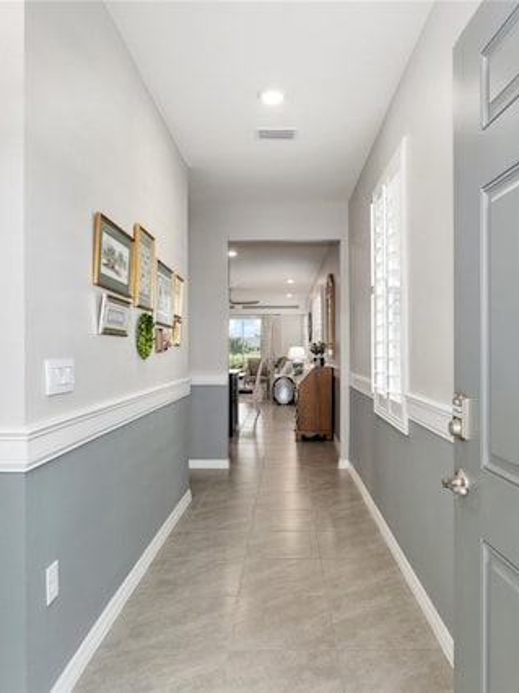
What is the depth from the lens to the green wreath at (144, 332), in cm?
274.6
